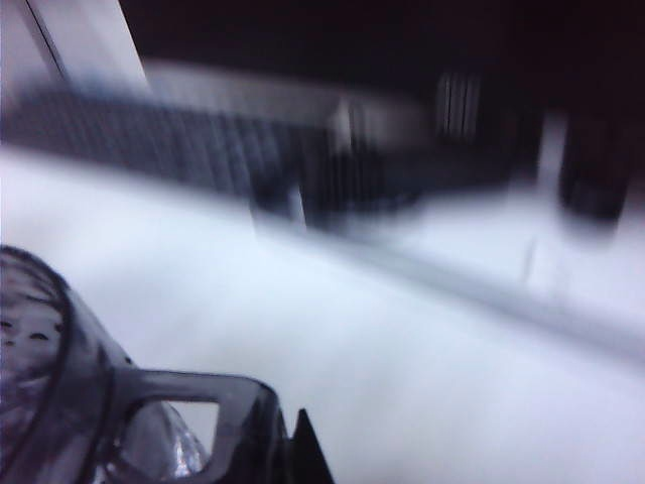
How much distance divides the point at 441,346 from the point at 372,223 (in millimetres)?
110

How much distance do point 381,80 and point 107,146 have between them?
12.50 inches

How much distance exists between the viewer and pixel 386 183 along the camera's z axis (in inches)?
12.92

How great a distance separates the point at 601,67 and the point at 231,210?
0.869 feet

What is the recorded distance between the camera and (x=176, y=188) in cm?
38.9

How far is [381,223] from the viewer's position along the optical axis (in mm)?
333

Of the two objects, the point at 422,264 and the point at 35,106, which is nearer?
the point at 422,264

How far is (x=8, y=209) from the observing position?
1.432ft

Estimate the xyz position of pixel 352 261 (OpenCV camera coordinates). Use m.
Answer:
(0.016, 0.014, 0.310)

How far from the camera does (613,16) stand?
19.1 cm

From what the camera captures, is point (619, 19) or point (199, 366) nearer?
point (619, 19)

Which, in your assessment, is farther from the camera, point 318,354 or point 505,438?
point 318,354

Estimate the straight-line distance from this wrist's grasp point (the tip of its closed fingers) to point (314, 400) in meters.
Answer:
0.154

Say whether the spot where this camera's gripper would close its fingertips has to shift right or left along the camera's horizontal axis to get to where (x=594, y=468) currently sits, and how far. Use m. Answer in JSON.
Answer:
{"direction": "right", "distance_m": 0.125}

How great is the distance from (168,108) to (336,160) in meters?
0.267

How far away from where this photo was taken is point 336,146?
36.6 cm

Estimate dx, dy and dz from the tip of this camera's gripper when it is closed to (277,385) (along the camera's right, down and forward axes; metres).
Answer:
(-0.019, 0.042, 0.156)

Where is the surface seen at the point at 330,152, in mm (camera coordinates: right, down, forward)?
(1, -69, 360)

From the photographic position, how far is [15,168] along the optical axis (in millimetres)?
504

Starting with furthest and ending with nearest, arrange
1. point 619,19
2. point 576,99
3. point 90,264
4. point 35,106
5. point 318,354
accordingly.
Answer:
point 35,106 → point 90,264 → point 318,354 → point 576,99 → point 619,19

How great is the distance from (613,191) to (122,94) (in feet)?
1.782

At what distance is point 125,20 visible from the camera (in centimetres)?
35.7

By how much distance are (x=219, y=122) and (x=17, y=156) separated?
0.235 m

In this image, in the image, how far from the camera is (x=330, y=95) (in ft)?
0.974

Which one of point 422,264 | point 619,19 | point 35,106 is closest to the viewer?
point 619,19

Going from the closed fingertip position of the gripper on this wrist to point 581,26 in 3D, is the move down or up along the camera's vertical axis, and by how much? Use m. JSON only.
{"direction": "up", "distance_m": 0.130}

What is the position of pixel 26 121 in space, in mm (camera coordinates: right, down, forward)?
(-360, -142, 548)
